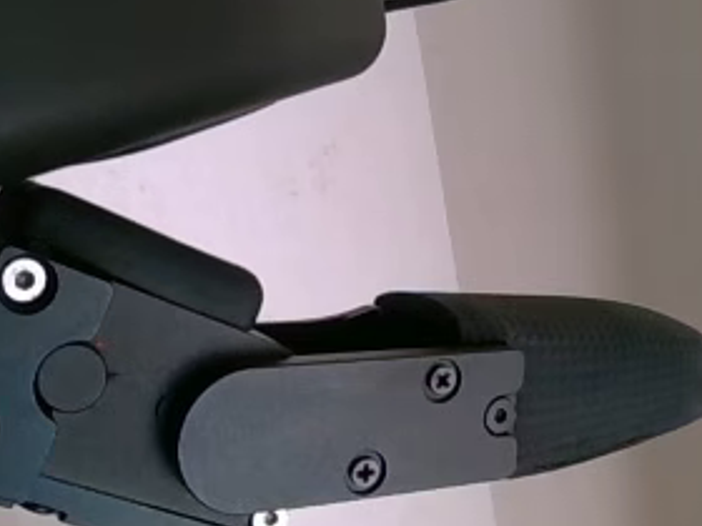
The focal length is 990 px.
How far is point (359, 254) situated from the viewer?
414 mm

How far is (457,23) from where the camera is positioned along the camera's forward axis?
1.605 feet

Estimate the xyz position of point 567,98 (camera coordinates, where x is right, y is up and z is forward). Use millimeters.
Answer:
(107, 81, 494)

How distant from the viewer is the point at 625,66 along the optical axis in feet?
1.577

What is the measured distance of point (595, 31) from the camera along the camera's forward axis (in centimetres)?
47.8

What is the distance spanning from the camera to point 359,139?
0.417 meters

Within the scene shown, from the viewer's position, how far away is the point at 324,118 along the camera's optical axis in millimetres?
385

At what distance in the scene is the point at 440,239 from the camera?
511 millimetres

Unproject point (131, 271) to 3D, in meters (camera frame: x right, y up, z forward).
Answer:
(-0.019, -0.001, 0.086)

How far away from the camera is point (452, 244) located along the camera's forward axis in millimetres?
531

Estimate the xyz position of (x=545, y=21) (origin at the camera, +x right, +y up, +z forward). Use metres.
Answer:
(0.093, 0.117, 0.481)

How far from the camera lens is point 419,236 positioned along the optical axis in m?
0.483
